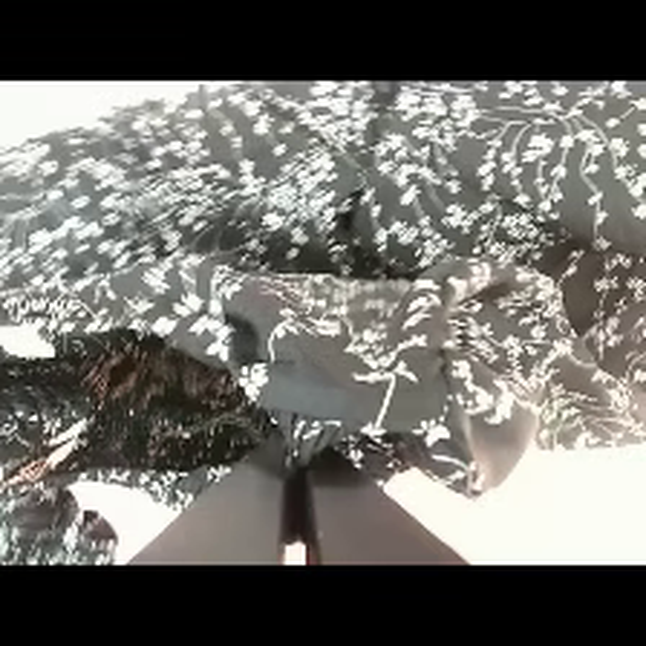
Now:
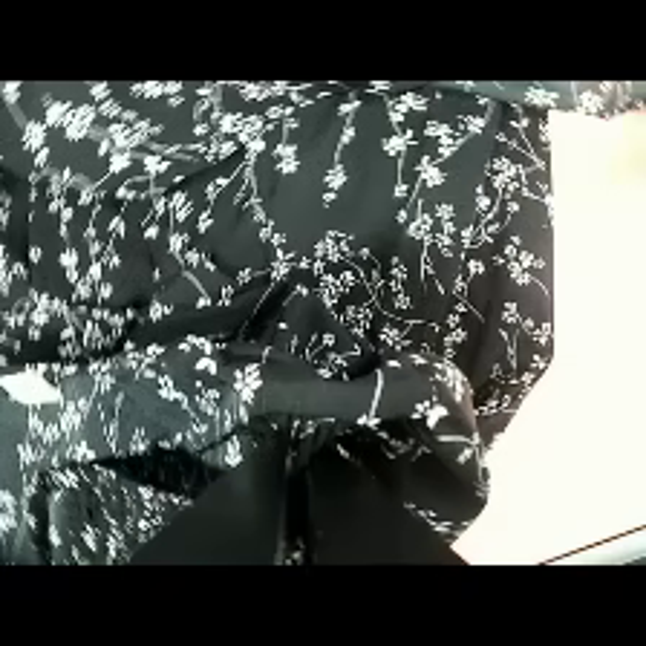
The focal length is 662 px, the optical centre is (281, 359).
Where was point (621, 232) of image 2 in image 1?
out of view
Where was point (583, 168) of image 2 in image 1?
out of view
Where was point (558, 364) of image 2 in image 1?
out of view
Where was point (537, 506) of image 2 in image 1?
out of view
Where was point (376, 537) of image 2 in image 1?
on the gripper
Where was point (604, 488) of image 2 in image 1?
out of view
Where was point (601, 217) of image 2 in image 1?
out of view
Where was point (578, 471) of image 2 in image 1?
out of view
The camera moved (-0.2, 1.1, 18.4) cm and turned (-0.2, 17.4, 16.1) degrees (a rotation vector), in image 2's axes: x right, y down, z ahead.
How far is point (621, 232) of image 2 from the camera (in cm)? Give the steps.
Same point in image 1: out of view, so can't triangulate
Depth ≈ 30.5 cm
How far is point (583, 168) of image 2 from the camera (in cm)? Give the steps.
Same point in image 1: out of view, so can't triangulate
Depth ≈ 30.3 cm
